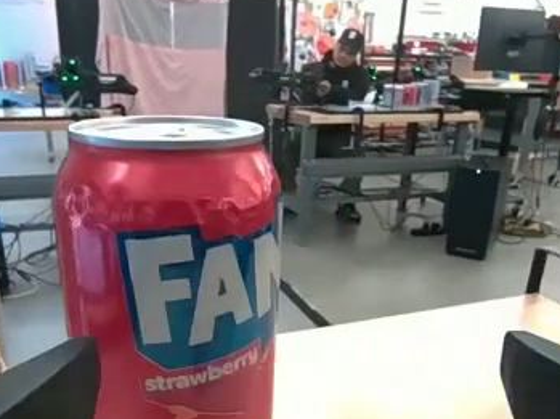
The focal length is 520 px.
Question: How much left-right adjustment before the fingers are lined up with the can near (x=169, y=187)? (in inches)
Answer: Estimate: 1.2 inches left.

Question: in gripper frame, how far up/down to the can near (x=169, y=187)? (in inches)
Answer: You'd move 1.2 inches up.

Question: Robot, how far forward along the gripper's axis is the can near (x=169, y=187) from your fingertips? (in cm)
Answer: Close to 3.0 centimetres.

